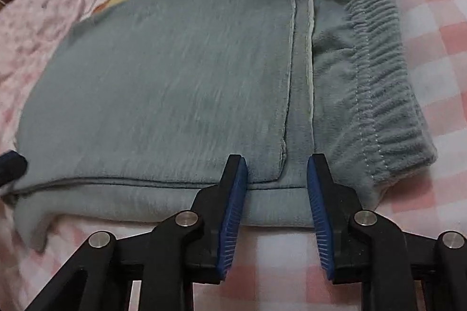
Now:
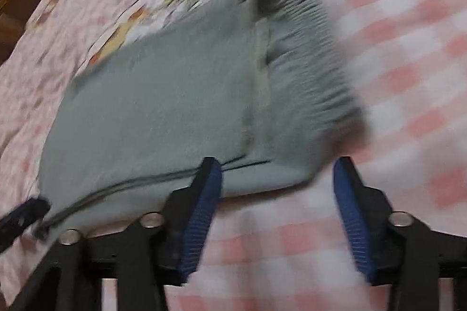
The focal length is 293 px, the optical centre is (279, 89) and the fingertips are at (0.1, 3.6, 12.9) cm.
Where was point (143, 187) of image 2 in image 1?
[133, 187]
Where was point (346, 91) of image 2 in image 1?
[414, 106]
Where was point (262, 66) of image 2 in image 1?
[306, 55]
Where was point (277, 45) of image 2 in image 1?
[329, 26]
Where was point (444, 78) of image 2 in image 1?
out of view
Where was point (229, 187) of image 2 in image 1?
[252, 212]
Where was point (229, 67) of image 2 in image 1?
[261, 47]
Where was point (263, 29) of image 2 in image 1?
[310, 6]
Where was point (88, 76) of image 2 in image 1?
[89, 25]
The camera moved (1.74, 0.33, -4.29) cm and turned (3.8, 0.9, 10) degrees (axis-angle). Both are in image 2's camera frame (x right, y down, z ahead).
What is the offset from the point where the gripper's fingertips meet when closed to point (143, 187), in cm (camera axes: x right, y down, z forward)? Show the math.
Same point in image 1: (133, 187)
Lens distortion: large, but it mostly cancels out here
With the camera's turn undone = (133, 187) rotated by (-3.8, -0.9, -10) degrees = (145, 235)
Parallax in y = 235 - 187 = 48 px
Pixels from centre = 235 - 89 = 146 px
Depth = (focal length * move down - pixels from centre * move ahead) / parallax = (293 * 0.33 - 146 * (-4.29)) / 48 = (96.69 - (-626.34)) / 48 = 723.03 / 48 = 15.1 cm
Right of the camera ≈ -7.9 cm
Down from the camera ≈ 5.7 cm
From the fingertips = (right, down, depth) - fingertips = (-7.9, 5.7, 15.1) - (0.1, 3.6, 12.9) = (-8.0, 2.1, 2.2) cm
Between the fingers? no
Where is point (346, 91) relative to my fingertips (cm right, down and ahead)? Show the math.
Same point in image 1: (414, 106)
Lens distortion: too large to triangulate
Estimated depth ≈ 13.6 cm
Right of the camera = (x - centre x) * depth / focal length = (346 - 279) * 13.6 / 293 = 3.1 cm
Down from the camera = (y - centre y) * depth / focal length = (91 - 89) * 13.6 / 293 = 0.1 cm
From the fingertips = (right, down, depth) - fingertips = (3.1, 0.1, 13.6) - (0.1, 3.6, 12.9) = (3.0, -3.5, 0.7) cm
Between the fingers? no
